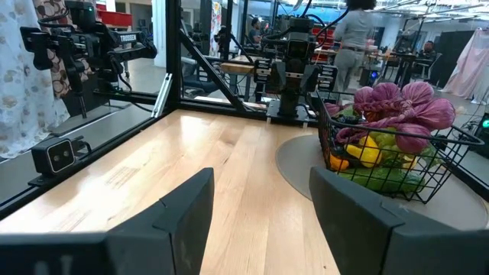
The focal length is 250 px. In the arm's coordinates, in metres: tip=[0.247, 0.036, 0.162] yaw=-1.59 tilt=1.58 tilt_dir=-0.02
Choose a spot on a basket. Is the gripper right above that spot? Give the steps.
Basket: pixel (397, 153)
Spot straight below the gripper: below the image
Gap right in the image: about 0.245 m
Gap up in the image: about 0.268 m
Image right, in the arm's axes = (cos(yaw), sin(yaw)) = (cos(-1.59), sin(-1.59)) = (-0.019, -1.000)
Image up, in the arm's axes = (-sin(yaw), cos(yaw)) = (1.000, -0.019)
Move = gap right * image right + gap up * image up = 0.245 * (-0.019, -1.000) + 0.268 * (1.000, -0.019) = (0.263, -0.250) m
Target = tip + move = (0.247, 0.036) + (0.263, -0.250) = (0.510, -0.214) m
Length of the move = sqrt(0.263^2 + (-0.250)^2) = 0.363 m
Lined up (within 0.02 m)? 0.363 >= 0.02, so no
